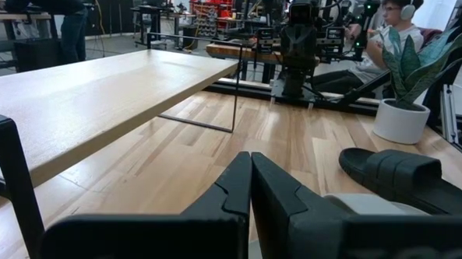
> Which gripper-frame move puts the fingers right at the wide strap near (400,169) (cm)? A rough figure will do.
23 cm to the right, 13 cm down and 22 cm forward in the hand's frame.
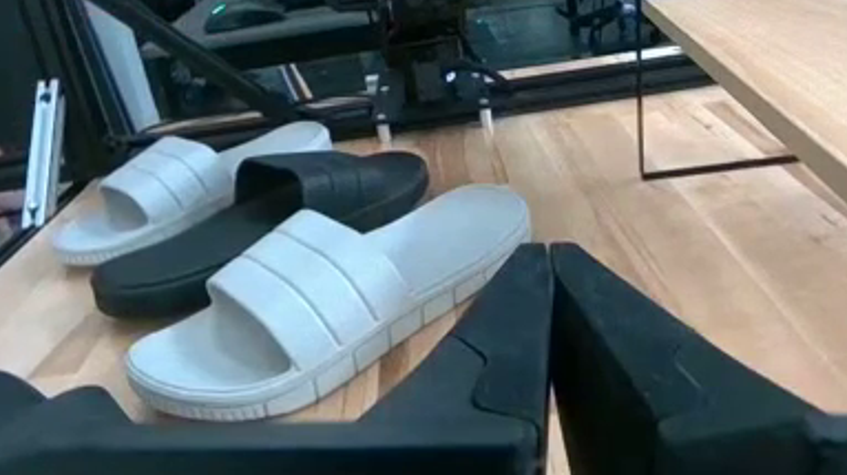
> Which gripper-frame move puts the fingers right at the wide strap near (312,281) (cm)? A rough figure will do.
10 cm to the left, 14 cm down and 23 cm forward in the hand's frame.
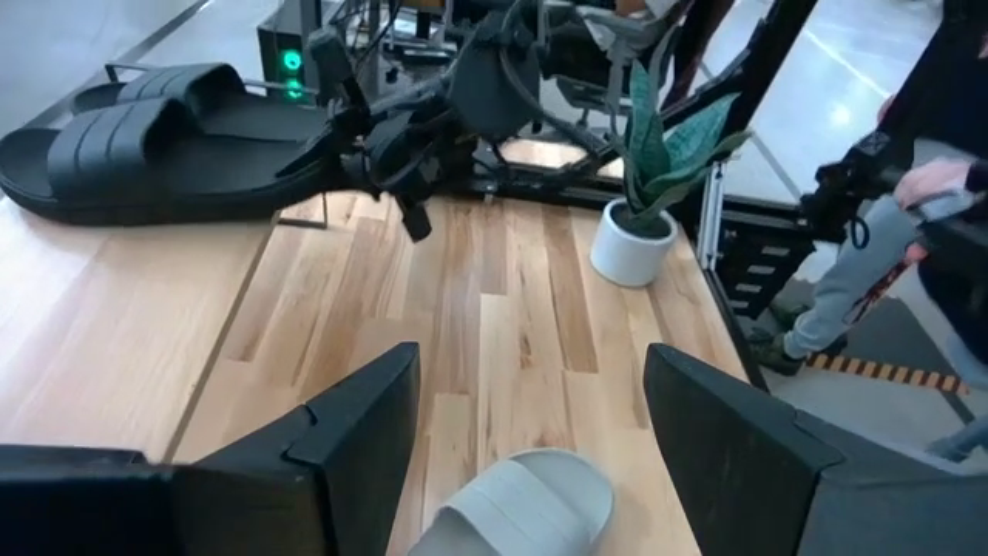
> Which gripper-frame move puts the fingers right at the wide strap near (108,145) (cm)? A rough figure will do.
29 cm to the left, 3 cm up and 27 cm forward in the hand's frame.
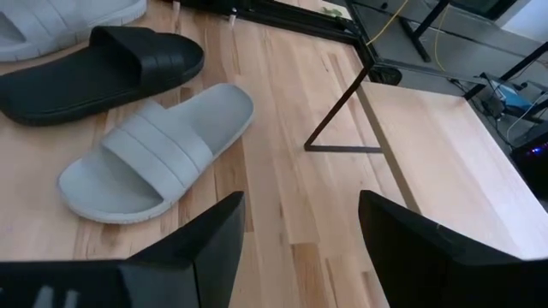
> Which gripper-frame move puts the fingers right at the wide strap near (44,18) (cm)? A rough figure will do.
30 cm to the left, 9 cm up and 28 cm forward in the hand's frame.
